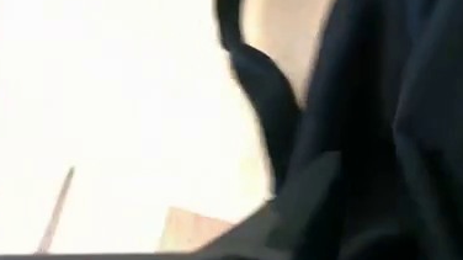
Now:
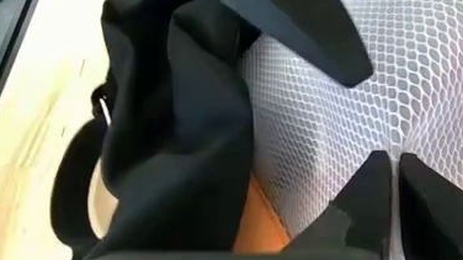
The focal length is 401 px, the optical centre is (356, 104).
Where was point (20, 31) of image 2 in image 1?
out of view
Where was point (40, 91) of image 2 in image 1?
out of view
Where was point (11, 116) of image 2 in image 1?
out of view
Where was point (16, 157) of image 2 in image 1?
out of view
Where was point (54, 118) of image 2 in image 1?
out of view
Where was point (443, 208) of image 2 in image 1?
on the gripper
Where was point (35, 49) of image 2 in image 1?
out of view
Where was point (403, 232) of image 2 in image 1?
on the gripper
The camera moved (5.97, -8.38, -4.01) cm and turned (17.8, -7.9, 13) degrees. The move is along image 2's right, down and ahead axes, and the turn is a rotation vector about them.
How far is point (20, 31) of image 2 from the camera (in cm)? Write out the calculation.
Same point in image 1: out of view, so can't triangulate
Estimated depth ≈ 33.0 cm
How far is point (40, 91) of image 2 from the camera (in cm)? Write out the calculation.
Same point in image 1: out of view, so can't triangulate
Estimated depth ≈ 30.9 cm
